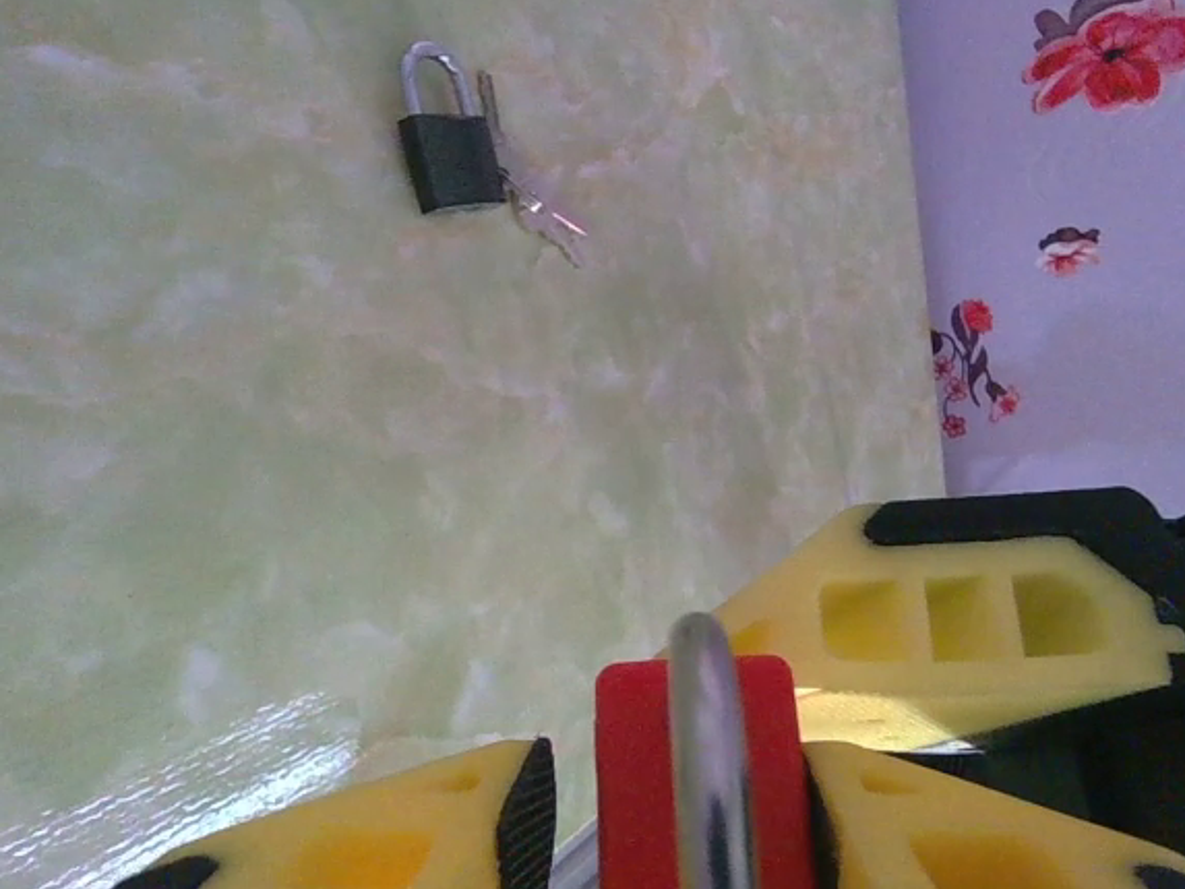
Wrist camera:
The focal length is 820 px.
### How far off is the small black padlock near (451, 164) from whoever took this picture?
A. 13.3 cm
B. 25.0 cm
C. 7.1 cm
B

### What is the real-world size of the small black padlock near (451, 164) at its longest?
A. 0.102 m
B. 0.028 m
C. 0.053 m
C

